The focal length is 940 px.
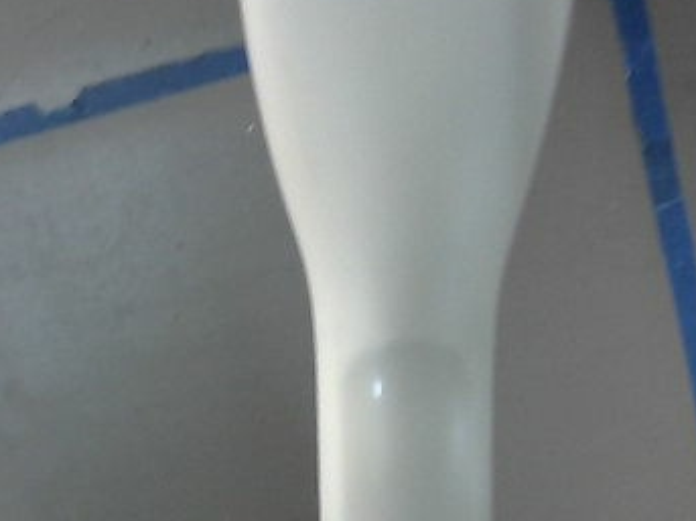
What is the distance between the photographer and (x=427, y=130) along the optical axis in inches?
4.42

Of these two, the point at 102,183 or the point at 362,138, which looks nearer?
the point at 362,138

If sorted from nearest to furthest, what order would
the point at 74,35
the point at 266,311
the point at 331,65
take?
the point at 331,65, the point at 74,35, the point at 266,311

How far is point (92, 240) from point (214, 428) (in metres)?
0.082

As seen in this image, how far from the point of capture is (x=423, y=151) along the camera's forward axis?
11.3 centimetres

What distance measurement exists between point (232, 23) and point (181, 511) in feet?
0.600

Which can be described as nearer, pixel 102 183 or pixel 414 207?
pixel 414 207

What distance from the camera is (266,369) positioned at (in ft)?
1.103

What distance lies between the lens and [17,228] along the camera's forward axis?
0.325 meters

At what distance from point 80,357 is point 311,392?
0.279 feet

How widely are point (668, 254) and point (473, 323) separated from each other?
212 millimetres

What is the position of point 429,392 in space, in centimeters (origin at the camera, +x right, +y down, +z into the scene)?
(1.1, 1.7, 12.2)

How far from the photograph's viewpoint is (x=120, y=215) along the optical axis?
32.2 centimetres

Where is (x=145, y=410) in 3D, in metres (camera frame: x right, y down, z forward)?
(-0.075, 0.055, 0.344)

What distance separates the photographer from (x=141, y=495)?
355 mm

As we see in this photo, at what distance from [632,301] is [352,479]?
219mm

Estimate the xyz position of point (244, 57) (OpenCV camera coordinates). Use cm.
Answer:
(-3.3, -6.5, 30.3)

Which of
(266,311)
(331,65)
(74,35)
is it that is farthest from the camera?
(266,311)

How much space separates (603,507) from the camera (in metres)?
0.346

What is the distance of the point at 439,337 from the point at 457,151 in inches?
0.97

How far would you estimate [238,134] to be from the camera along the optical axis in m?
0.311

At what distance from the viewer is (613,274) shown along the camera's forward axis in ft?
1.046
